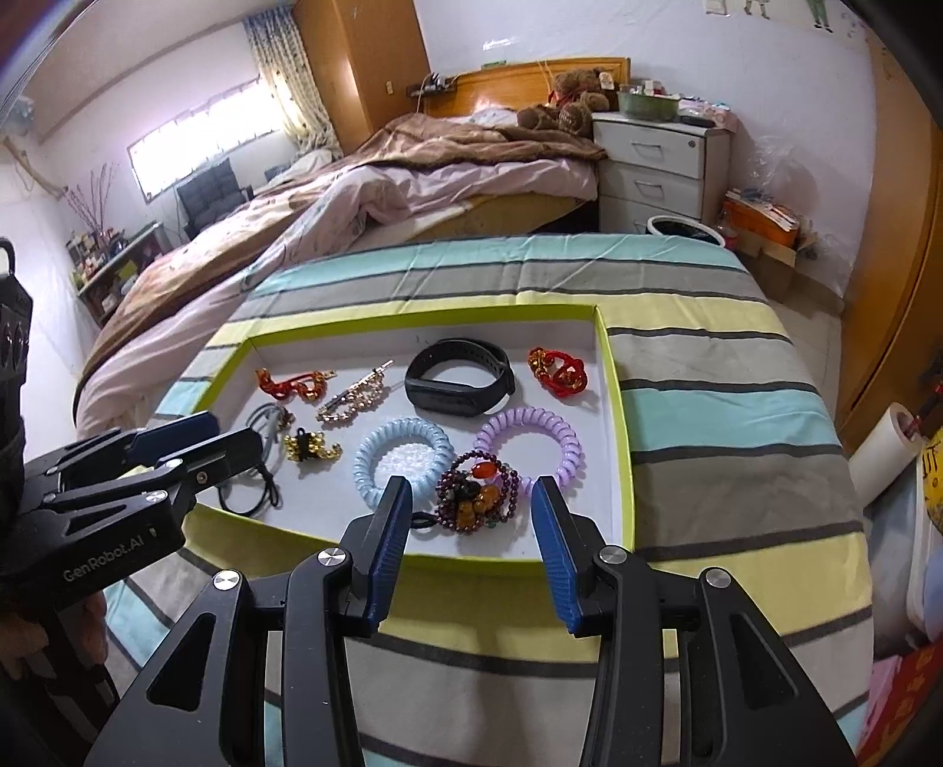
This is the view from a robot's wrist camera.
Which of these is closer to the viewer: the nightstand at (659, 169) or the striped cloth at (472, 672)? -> the striped cloth
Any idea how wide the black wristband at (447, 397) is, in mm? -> roughly 67 millimetres
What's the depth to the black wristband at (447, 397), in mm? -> roughly 198 millimetres
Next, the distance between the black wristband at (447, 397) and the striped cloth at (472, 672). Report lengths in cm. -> roughly 13.9 centimetres
